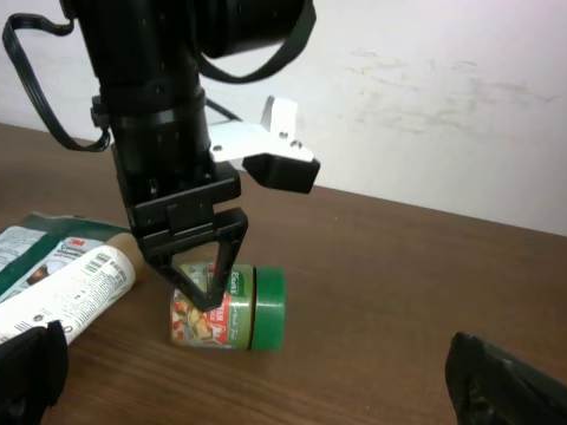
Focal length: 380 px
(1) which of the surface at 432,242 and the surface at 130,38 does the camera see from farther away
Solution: The surface at 432,242.
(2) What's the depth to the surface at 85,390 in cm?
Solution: Approx. 25.7 centimetres.
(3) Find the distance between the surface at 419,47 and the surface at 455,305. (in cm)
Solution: Approx. 33.9 centimetres.
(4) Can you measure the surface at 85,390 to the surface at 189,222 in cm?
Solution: Approx. 15.4 centimetres.
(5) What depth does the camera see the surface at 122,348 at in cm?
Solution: Approx. 29.4 centimetres.
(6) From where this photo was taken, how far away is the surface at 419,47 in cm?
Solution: Approx. 53.1 centimetres.
